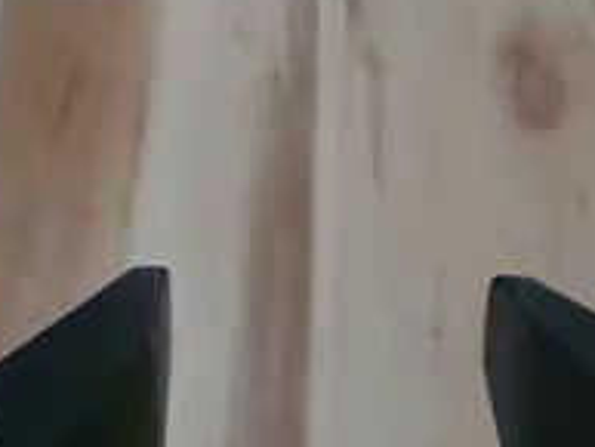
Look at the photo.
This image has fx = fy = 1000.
**Question:** Find the depth of the spot at pixel (349, 380).
**Answer:** That's 24.5 centimetres.

**Question:** Report the depth value at the spot at pixel (275, 229).
**Answer:** 26.1 centimetres, roughly.

**Question:** What is the true 3D distance from the spot at pixel (275, 229) to the spot at pixel (451, 275)?
**Answer:** The distance is about 4.8 centimetres.

**Question:** Tell me the distance from the viewpoint to the spot at pixel (124, 291).
**Answer:** It's 9.8 centimetres away.

**Question:** Who is nearer to the camera, the spot at pixel (57, 47) or the spot at pixel (562, 57)?
**Answer:** I'd say the spot at pixel (57, 47).

**Question:** Are the camera and the spot at pixel (451, 275) separated by more than 50 centimetres?
**Answer:** Nope.

**Question:** From the spot at pixel (562, 57), how far is the spot at pixel (448, 241)?
**Answer:** Around 8.5 centimetres.

**Question:** What's the camera depth reading for the spot at pixel (448, 241)?
**Answer:** About 27.1 centimetres from the camera.

